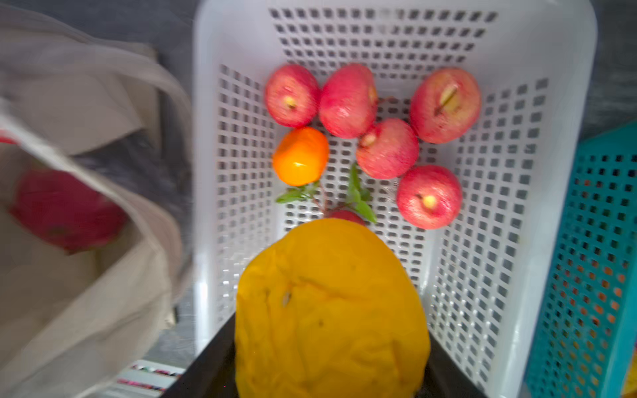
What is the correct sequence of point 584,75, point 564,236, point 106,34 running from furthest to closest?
point 106,34, point 564,236, point 584,75

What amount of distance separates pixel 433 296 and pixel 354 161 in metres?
0.172

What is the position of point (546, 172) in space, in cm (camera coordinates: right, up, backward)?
(15.2, 1.2, -15.1)

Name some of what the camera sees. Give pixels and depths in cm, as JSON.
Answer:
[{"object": "yellow fruit", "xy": [331, 309], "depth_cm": 6.1}]

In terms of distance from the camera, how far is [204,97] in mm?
173

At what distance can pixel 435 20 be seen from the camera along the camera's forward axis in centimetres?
16.2

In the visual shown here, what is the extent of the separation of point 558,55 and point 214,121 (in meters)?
0.243

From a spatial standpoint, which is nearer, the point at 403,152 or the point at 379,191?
the point at 403,152

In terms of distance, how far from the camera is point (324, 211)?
26.8 cm

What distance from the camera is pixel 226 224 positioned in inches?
8.04

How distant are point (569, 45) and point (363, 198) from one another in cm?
18.3

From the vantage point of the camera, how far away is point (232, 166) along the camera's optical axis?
0.207m

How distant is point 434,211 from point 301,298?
0.181 meters

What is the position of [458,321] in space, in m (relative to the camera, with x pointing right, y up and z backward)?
(0.135, -0.120, -0.220)

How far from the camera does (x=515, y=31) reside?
157 millimetres

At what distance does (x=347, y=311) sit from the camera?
0.201 ft

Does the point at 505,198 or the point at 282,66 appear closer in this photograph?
the point at 505,198

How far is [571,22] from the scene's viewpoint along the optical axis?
0.137 m
